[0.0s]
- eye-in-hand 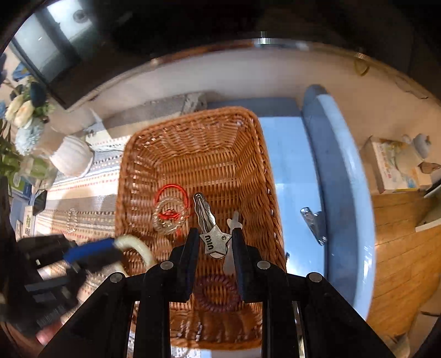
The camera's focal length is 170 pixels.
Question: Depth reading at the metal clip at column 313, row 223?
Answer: 19.8 centimetres

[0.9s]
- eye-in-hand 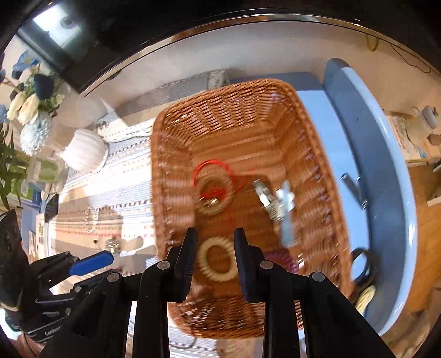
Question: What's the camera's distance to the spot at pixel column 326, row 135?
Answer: 20.7 centimetres

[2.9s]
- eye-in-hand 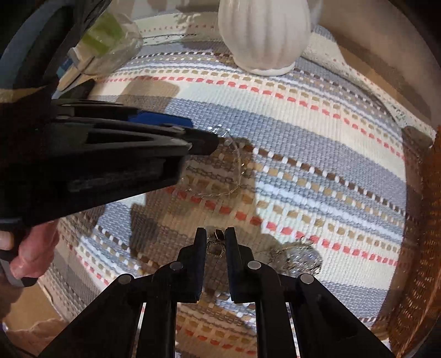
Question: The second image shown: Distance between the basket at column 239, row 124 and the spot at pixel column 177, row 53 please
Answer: 17.1 centimetres

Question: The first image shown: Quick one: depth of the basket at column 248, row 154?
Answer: 21.0 centimetres

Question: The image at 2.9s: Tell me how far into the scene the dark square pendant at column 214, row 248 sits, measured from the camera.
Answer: 13.0 centimetres

